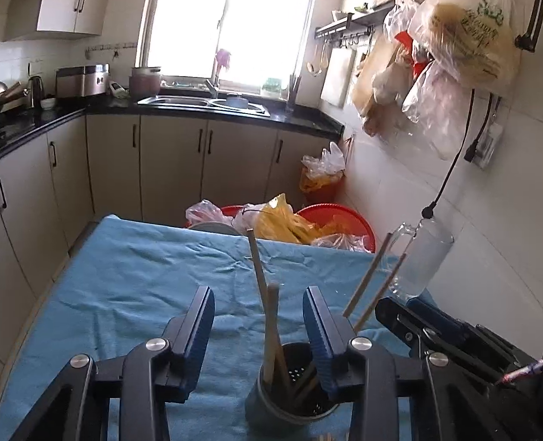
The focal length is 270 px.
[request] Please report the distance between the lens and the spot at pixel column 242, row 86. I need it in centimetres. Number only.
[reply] 171.7
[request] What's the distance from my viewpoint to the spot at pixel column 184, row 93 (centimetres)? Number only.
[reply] 159.5
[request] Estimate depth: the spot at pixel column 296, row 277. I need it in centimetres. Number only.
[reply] 46.0
